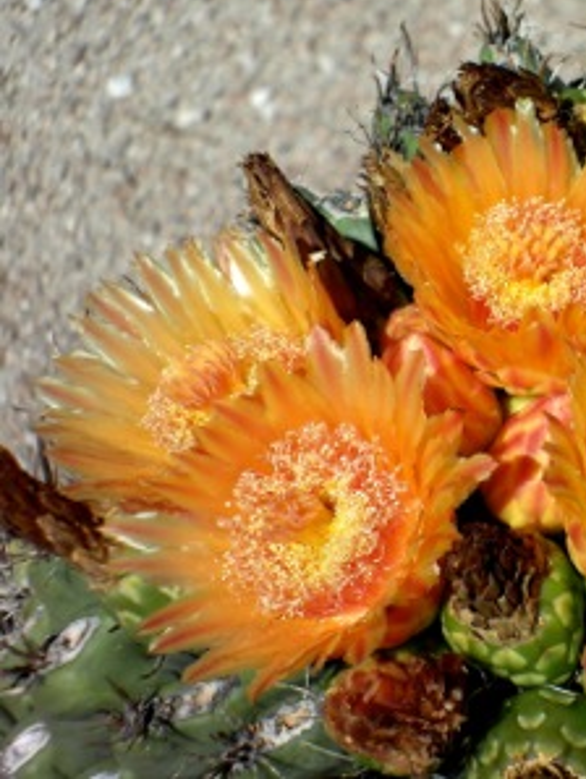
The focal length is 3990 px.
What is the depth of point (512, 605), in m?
0.78
